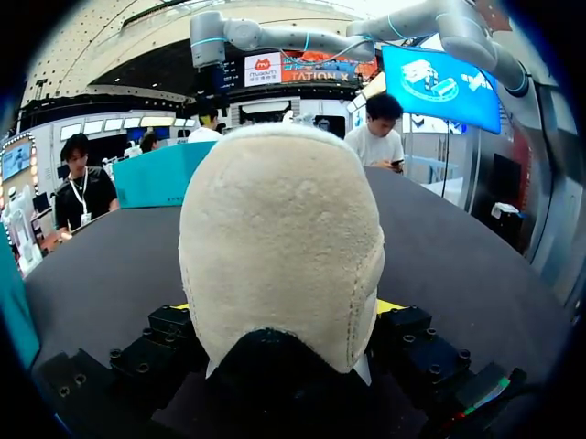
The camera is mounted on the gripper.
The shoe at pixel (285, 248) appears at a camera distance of 4.9cm.
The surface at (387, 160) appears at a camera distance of 121.6cm.
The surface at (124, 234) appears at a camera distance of 26.1cm.
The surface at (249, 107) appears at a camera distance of 614.3cm.
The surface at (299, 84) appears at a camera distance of 527.4cm.
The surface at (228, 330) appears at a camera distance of 5.0cm.
